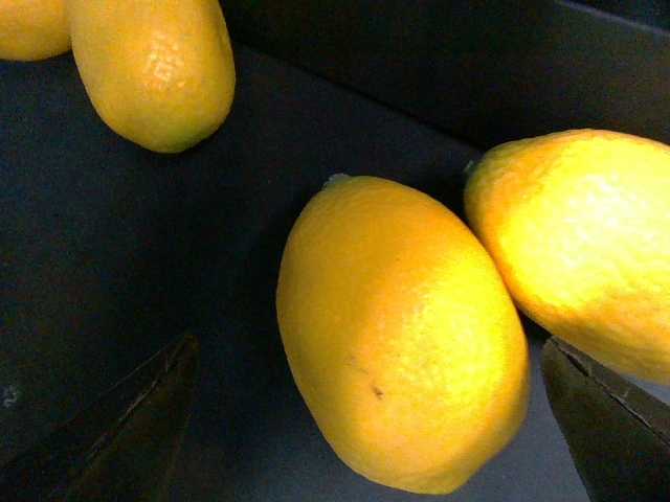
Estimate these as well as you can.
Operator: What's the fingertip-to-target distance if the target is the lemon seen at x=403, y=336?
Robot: 0.7 in
